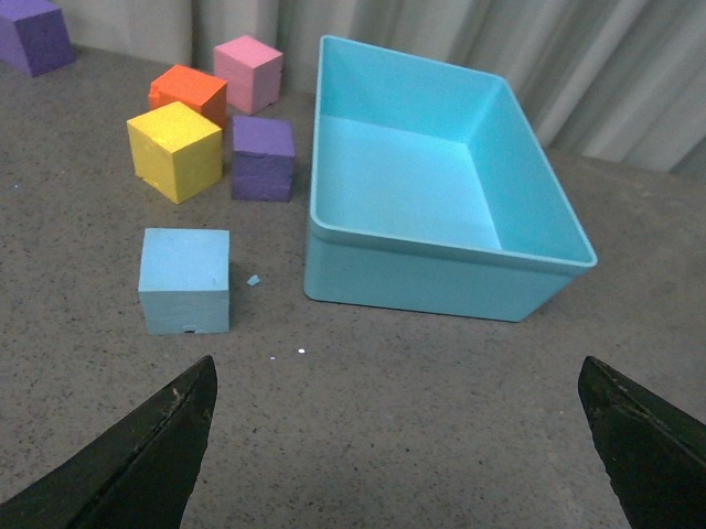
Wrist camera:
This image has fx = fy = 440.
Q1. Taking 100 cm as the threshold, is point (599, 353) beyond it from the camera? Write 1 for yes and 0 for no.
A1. 0

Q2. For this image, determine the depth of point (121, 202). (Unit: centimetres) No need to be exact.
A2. Estimated at 41 cm.

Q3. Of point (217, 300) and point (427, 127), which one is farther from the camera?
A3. Farther: point (427, 127)

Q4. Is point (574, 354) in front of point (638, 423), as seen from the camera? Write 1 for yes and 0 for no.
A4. 0

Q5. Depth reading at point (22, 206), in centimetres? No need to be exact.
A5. 38 cm or so.

